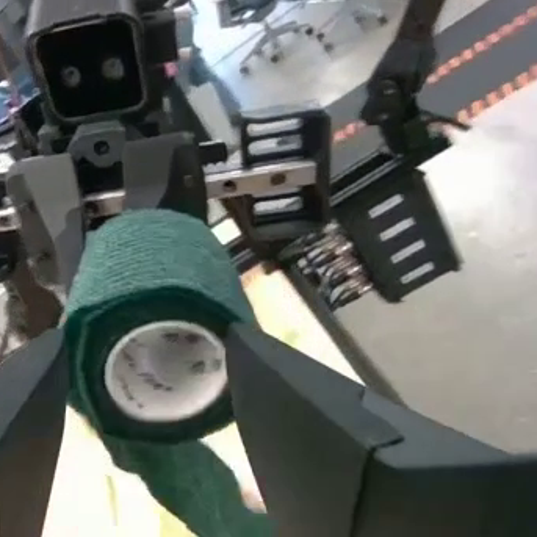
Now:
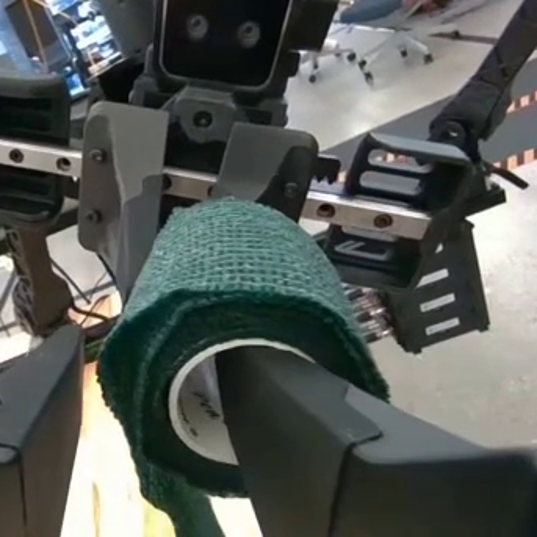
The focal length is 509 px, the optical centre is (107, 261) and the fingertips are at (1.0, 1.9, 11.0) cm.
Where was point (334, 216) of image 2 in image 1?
[237, 189]
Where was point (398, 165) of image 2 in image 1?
[275, 129]
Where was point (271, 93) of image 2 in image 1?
[153, 105]
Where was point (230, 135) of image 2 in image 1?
[123, 155]
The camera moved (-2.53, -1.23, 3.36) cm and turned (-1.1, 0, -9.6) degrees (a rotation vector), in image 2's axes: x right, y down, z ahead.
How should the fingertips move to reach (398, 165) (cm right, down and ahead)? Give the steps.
Match in image 1: (275, 129)
Lens distortion: small
With the camera's turn undone = (275, 129) rotated by (1.1, 0, 9.6) degrees = (296, 149)
Disparity in x = 296 - 398 = -102 px
Pixels from centre = 296 - 107 = 189 px
Depth = (focal length · move right - pixels from centre · move ahead) / disparity = (509 · (-2.53) - 189 · 3.36) / (-102) = (-1287.77 - 635.04) / (-102) = -1922.81 / (-102) = 18.9 cm
Right of the camera ≈ 11.0 cm
Down from the camera ≈ -3.6 cm
From the fingertips = (right, down, depth) - fingertips = (11.0, -3.6, 18.9) - (1.0, 1.9, 11.0) = (10.0, -5.5, 7.9) cm
Would closing now pinch that exact spot? no
